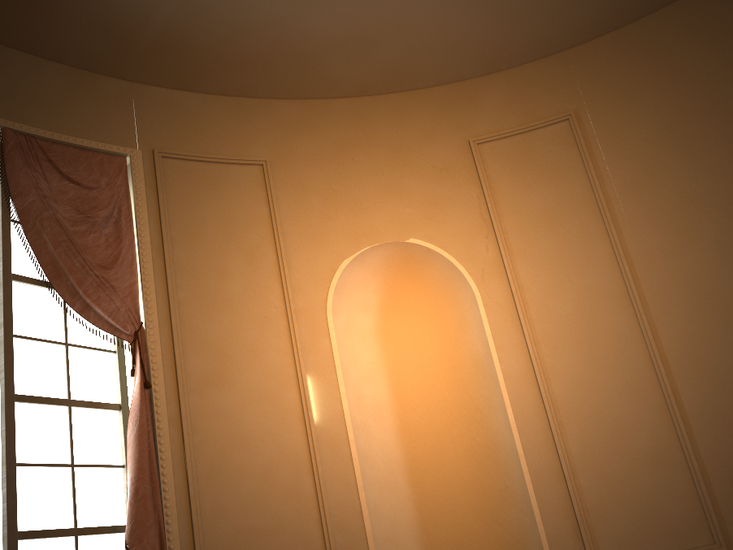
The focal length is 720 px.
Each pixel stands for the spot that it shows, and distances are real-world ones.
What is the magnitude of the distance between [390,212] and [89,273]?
1.83 m

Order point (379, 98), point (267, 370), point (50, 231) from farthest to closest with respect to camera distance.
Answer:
point (379, 98)
point (267, 370)
point (50, 231)

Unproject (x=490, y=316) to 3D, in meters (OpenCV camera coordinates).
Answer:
(0.75, 0.25, 4.33)

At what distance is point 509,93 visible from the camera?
16.2 ft

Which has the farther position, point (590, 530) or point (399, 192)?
point (399, 192)

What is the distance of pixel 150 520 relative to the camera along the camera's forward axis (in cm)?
327

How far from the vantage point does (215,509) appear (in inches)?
139

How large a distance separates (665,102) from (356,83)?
1.99m

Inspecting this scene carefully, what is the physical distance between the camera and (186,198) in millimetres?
4282

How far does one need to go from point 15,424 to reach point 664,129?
13.1 feet

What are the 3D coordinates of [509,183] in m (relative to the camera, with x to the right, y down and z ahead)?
(0.93, -0.59, 4.68)

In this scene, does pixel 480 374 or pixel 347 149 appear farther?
pixel 347 149

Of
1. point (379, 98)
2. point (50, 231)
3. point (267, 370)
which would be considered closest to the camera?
point (50, 231)

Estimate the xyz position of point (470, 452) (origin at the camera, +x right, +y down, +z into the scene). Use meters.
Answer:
(0.64, 1.09, 4.35)

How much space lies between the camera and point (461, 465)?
435cm

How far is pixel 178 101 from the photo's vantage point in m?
4.58

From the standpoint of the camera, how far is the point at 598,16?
15.5 feet

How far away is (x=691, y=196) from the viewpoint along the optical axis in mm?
4296

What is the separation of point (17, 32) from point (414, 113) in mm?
2387

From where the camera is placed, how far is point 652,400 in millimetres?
3986

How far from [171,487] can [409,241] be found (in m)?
2.04

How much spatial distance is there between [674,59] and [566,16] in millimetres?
739

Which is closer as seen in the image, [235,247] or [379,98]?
[235,247]
